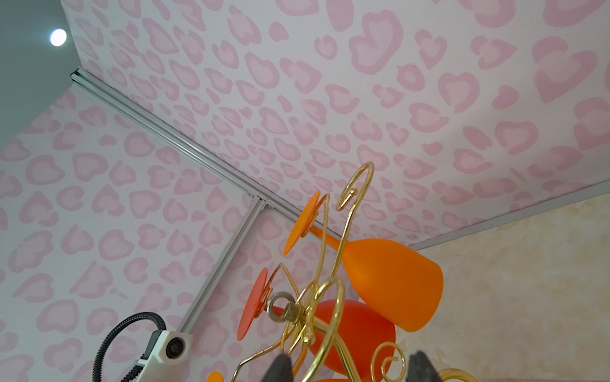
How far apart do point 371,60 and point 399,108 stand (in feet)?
0.29

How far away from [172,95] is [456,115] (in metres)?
0.67

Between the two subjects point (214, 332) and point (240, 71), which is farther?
point (214, 332)

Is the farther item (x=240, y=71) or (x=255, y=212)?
(x=255, y=212)

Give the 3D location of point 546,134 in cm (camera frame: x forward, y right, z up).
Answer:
(38.9, 34.5, 7.6)

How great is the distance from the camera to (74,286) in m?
0.77

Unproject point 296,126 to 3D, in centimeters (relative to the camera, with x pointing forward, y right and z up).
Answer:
(65.8, -1.2, 12.9)

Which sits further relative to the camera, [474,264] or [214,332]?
[214,332]

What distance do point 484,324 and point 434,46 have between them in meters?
0.40

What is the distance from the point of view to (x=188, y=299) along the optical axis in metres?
0.82

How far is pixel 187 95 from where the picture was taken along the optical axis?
768 mm

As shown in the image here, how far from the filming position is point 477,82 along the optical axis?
0.39 metres

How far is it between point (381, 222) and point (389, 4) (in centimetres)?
51.0

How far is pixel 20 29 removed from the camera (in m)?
1.99

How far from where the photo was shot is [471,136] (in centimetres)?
45.6

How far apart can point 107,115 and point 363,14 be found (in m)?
0.78

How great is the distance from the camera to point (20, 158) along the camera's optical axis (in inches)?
32.06

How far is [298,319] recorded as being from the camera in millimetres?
240

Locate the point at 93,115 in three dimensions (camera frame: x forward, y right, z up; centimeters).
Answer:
(88.7, -54.5, 18.4)

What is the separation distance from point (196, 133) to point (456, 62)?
27.71 inches

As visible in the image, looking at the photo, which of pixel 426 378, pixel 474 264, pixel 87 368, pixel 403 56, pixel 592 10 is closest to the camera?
pixel 426 378

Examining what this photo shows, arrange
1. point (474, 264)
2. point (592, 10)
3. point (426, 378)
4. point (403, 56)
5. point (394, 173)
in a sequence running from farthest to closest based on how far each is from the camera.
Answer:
point (394, 173) → point (474, 264) → point (403, 56) → point (592, 10) → point (426, 378)

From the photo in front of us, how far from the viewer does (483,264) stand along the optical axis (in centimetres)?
50.6
